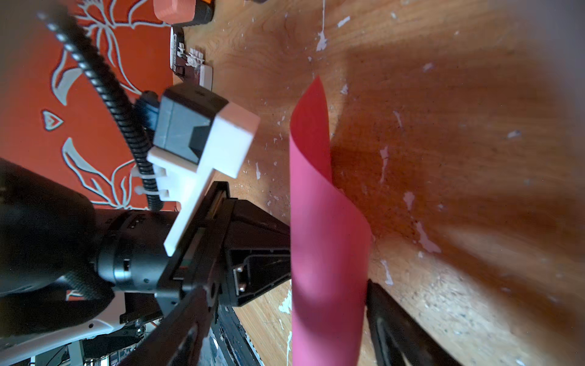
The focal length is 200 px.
Prompt: Do you think the surface at 430,345 or the surface at 519,170 is closer to the camera?
Response: surface at 430,345

Prompt: Tell me the distance from the camera to the surface at 179,98. Measure in centimetres.
Response: 9.7

Prompt: what is distance of the surface at 421,125 to the camera
Measure in centimetres.
Response: 11.0

Prompt: How far away from the viewer does the surface at 521,347 sit (centimetres)?
Response: 8.7

